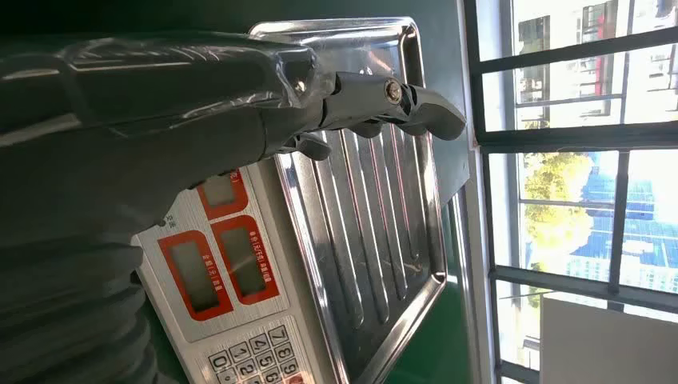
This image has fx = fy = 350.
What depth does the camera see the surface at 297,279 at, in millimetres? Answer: About 254 millimetres.
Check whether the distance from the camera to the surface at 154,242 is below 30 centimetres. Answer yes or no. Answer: Yes.
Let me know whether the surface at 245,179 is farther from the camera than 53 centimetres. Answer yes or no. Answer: No.
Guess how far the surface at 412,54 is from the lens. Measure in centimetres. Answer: About 36.2 centimetres.
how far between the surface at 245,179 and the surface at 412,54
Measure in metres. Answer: About 0.237 metres.
